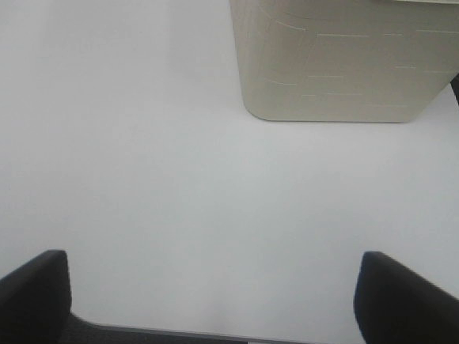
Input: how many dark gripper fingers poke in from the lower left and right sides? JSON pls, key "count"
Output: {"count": 2}
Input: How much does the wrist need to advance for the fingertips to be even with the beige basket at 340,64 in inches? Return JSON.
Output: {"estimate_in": 9.3}
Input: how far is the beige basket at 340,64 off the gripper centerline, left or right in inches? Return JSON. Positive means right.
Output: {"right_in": 4.3}
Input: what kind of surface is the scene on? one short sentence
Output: It's a plain, smooth white surface, like a tabletop.
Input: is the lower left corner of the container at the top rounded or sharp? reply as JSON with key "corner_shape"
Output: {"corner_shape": "rounded"}
